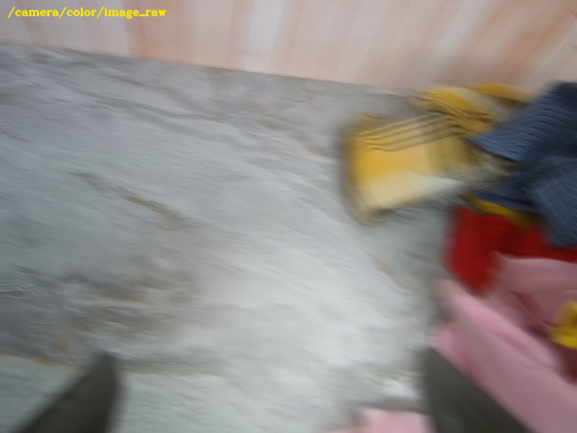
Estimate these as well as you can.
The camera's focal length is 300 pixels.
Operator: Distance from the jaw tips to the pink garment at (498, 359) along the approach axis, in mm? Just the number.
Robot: 76
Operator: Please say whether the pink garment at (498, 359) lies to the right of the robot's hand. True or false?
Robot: true
